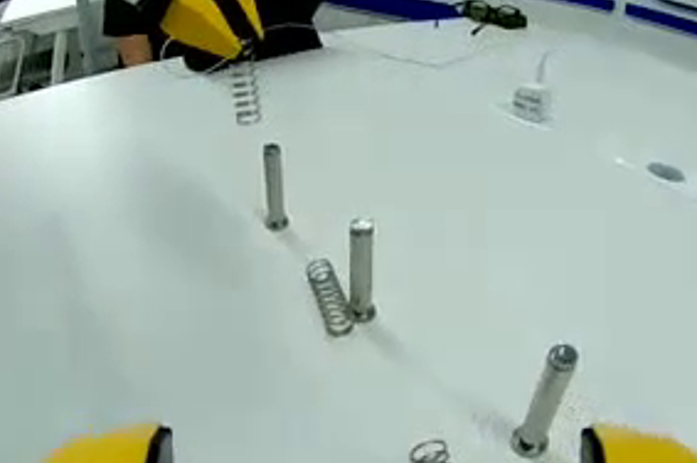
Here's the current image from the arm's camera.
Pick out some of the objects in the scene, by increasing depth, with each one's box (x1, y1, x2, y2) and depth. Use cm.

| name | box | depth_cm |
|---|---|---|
| metal pin | [512, 345, 579, 458] | 19.3 |
| metal pin | [350, 219, 377, 323] | 24.8 |
| metal pin | [264, 143, 288, 232] | 34.8 |
| small white device | [512, 54, 552, 123] | 53.8 |
| black glasses | [453, 0, 527, 34] | 109.1 |

